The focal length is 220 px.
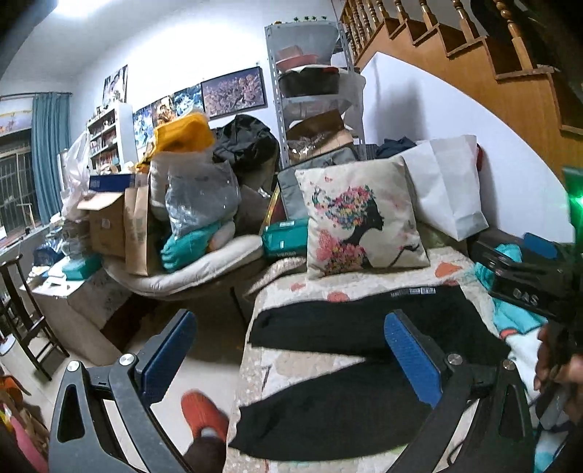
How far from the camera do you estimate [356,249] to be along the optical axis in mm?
625

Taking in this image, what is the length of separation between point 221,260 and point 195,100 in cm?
235.8

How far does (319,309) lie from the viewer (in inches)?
21.01

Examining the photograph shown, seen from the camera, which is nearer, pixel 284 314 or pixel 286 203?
pixel 284 314

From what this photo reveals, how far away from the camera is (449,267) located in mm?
570

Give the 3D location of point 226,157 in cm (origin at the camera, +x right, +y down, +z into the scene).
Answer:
(-33.3, -45.6, 107.4)

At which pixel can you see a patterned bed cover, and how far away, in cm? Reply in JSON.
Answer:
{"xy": [299, 360], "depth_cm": 41.5}

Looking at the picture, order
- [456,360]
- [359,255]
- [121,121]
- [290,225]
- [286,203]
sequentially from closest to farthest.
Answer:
[456,360] → [359,255] → [290,225] → [286,203] → [121,121]

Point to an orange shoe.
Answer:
(204, 415)

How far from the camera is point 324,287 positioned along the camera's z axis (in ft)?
2.06

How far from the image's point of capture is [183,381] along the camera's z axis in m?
0.73

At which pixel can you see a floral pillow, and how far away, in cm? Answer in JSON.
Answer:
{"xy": [361, 226], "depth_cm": 62.5}

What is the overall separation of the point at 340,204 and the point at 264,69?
7.380 feet

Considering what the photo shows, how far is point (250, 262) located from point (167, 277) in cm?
31.2

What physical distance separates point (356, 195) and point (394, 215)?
13.2cm

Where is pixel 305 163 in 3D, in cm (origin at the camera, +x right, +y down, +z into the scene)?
(6.8, -36.7, 96.5)

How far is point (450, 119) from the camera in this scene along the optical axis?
0.70 meters

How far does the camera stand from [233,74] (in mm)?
1920

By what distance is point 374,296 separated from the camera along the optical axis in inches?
20.92

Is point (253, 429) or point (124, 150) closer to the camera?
point (253, 429)
